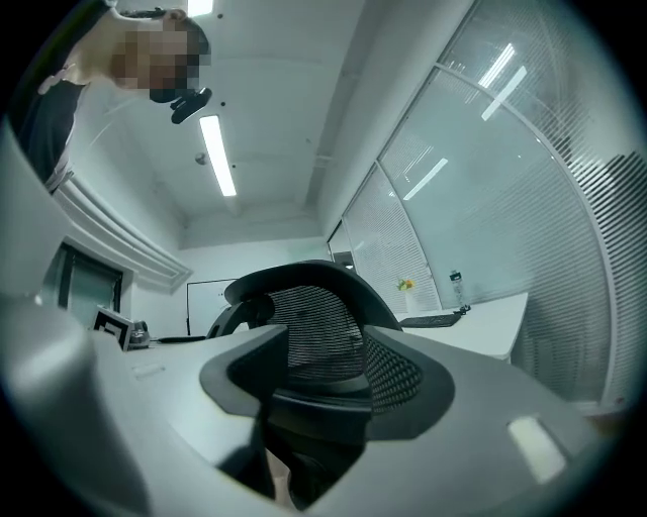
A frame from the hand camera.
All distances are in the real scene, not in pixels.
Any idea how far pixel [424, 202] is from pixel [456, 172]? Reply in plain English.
It's about 338 mm.
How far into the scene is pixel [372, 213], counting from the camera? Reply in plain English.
The camera is 1695 mm from pixel [372, 213].
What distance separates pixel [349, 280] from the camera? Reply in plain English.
I'd estimate 169 mm.
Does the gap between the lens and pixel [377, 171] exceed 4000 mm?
No
